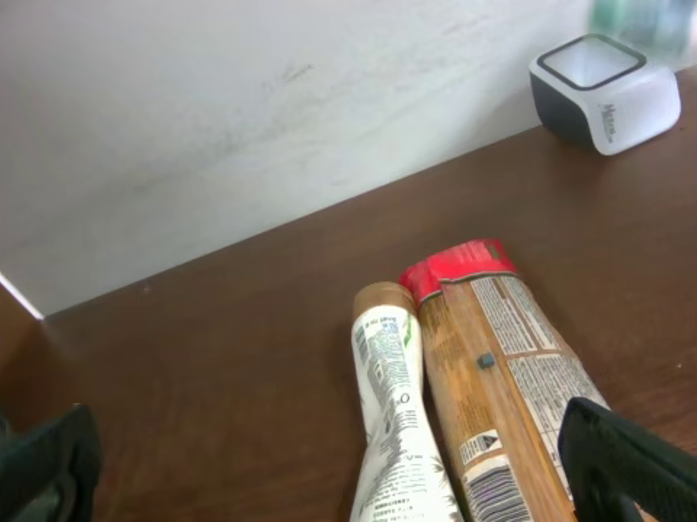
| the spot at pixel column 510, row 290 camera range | 31.2 cm |
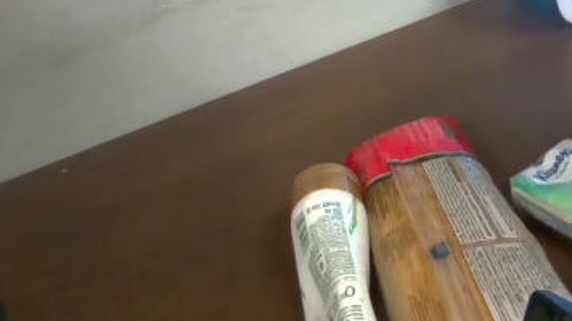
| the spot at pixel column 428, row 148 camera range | 33.6 cm |
